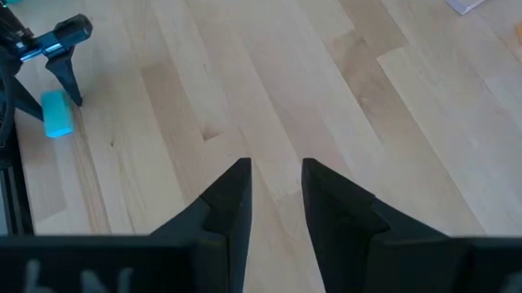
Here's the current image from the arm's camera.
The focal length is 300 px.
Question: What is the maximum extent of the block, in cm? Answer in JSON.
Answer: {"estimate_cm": 6}

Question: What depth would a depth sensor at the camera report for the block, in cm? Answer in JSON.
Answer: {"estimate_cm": 38}

